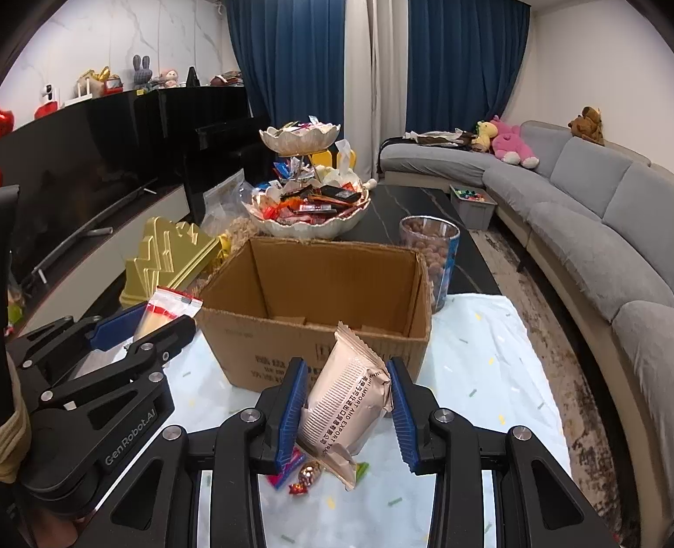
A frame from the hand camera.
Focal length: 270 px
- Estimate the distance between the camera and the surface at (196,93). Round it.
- 1.5m
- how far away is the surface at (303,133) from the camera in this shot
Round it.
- 0.5m
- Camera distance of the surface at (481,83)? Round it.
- 1.8m
